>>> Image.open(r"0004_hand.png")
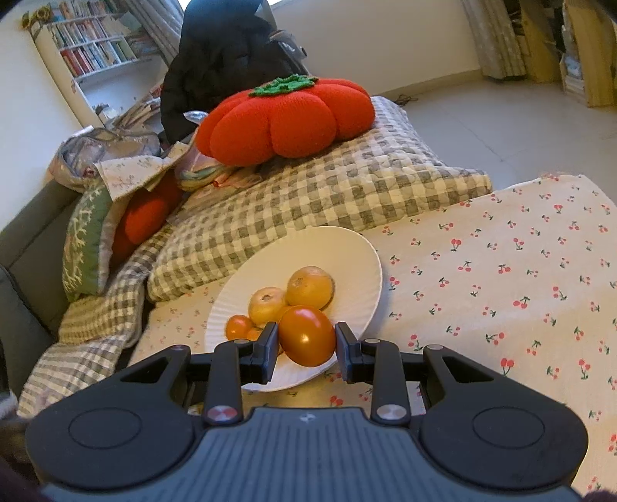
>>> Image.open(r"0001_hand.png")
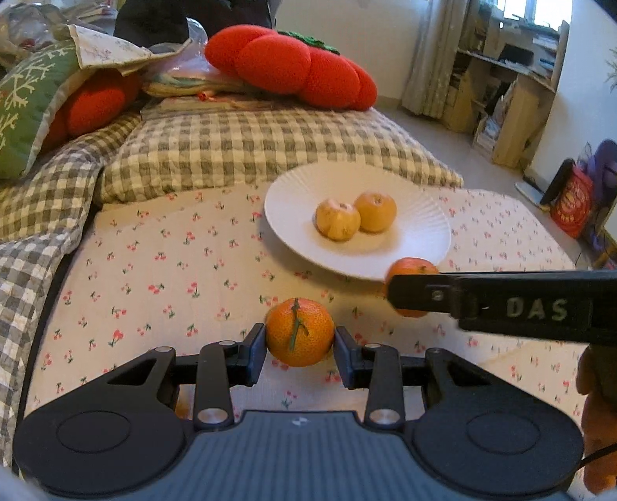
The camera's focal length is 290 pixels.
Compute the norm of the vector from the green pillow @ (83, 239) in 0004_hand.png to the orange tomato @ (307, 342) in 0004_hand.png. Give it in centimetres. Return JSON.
{"estimate_cm": 64.1}
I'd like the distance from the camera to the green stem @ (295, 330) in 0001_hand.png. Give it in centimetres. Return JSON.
{"estimate_cm": 13.3}
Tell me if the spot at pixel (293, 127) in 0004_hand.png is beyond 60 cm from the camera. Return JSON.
{"estimate": false}
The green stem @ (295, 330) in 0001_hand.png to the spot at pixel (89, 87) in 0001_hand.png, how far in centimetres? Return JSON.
{"estimate_cm": 58.6}
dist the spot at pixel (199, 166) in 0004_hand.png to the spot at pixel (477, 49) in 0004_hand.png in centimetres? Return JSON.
{"estimate_cm": 215.9}
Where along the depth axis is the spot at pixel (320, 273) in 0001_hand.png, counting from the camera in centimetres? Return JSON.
{"estimate_cm": 30.3}
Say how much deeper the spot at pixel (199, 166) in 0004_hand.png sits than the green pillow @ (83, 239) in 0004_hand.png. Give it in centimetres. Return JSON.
{"estimate_cm": 12.9}
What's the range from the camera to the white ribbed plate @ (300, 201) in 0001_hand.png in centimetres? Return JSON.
{"estimate_cm": 34.6}
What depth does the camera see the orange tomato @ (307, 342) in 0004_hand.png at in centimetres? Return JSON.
{"estimate_cm": 13.1}
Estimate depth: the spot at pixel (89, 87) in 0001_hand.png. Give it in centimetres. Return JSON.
{"estimate_cm": 36.8}
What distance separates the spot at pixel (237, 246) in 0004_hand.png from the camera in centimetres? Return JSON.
{"estimate_cm": 43.8}
